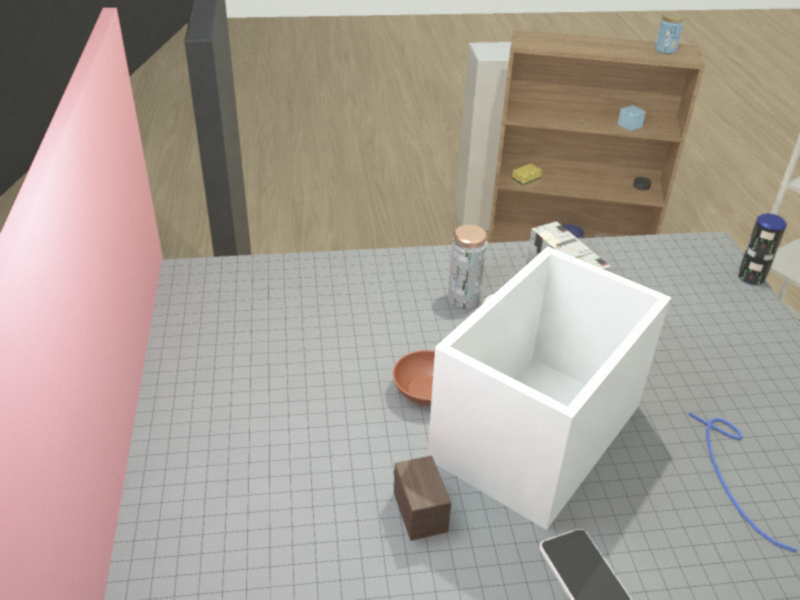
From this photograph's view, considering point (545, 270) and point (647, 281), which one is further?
point (647, 281)

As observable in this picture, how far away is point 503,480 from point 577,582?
0.161 meters

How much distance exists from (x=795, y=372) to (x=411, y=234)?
2.131 metres

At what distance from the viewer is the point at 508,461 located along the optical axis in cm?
108.9

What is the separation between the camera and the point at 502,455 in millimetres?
1090

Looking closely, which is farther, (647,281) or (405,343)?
(647,281)

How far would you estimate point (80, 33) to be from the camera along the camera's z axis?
3980 mm

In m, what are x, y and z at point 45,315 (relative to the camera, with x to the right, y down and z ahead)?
(-0.368, 0.016, 0.845)

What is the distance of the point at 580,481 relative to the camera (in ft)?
3.826

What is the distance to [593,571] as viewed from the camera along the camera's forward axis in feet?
3.452

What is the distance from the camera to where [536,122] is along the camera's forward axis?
8.524 feet

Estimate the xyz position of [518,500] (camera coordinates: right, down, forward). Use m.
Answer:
(0.162, 0.275, 1.116)

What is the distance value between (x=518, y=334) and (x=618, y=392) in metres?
0.197

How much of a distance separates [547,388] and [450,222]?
2.185 meters

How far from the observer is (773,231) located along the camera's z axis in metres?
1.486

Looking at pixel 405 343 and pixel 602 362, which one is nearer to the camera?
pixel 602 362

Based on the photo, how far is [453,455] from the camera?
1158 mm
